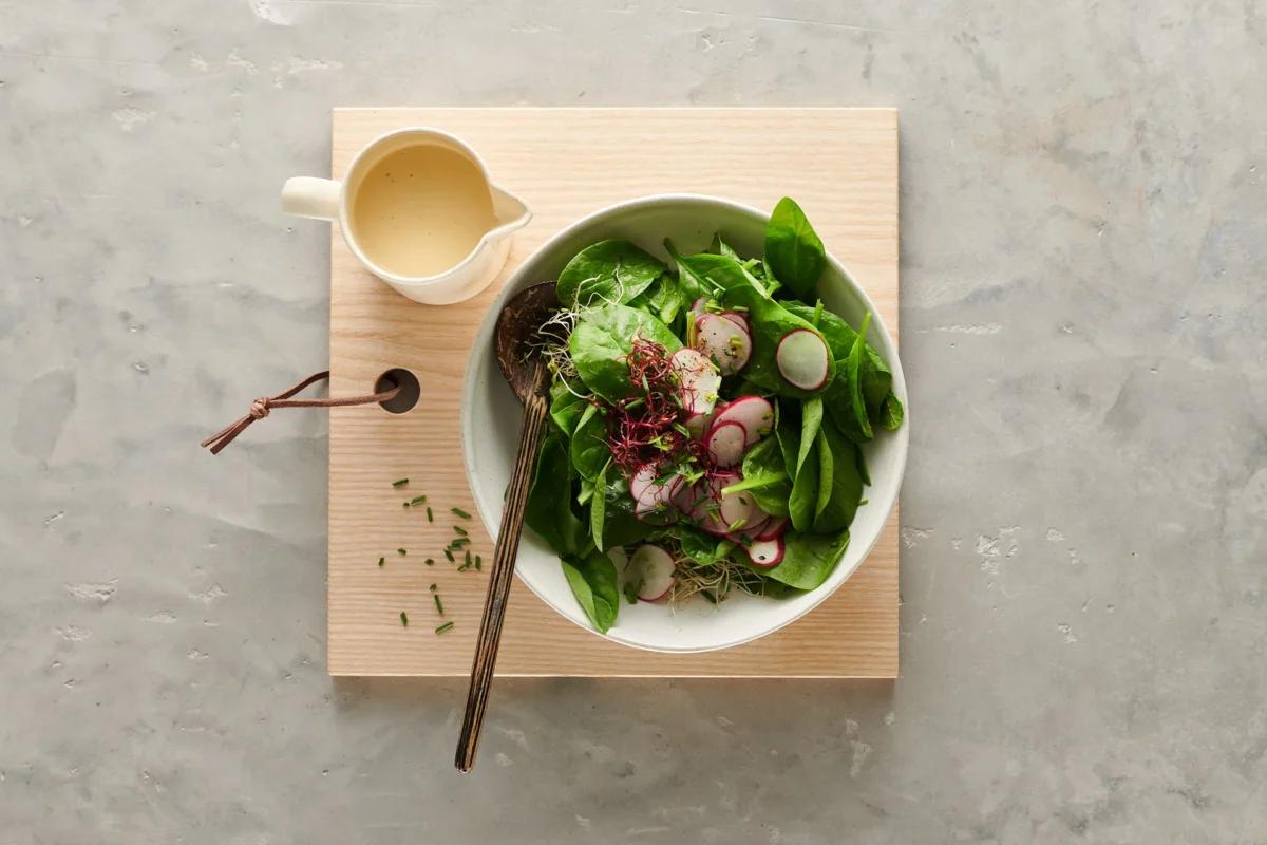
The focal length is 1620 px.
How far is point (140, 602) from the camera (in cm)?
94.5
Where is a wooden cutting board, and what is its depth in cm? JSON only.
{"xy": [439, 351], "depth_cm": 87.5}
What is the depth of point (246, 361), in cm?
93.4
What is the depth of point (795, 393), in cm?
78.8
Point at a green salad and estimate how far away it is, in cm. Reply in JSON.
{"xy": [702, 423], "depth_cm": 78.9}
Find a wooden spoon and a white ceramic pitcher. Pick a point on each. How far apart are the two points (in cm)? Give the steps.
Wooden spoon: at (507, 536), depth ≈ 79.4 cm
White ceramic pitcher: at (413, 286), depth ≈ 81.6 cm
Offset across the image ≈ 13.3 cm
Depth offset = 81.6 - 79.4 = 2.2 cm
Straight-line distance = √(offset across the image² + depth offset²) = √(13.3² + 2.2²) = 13.5 cm
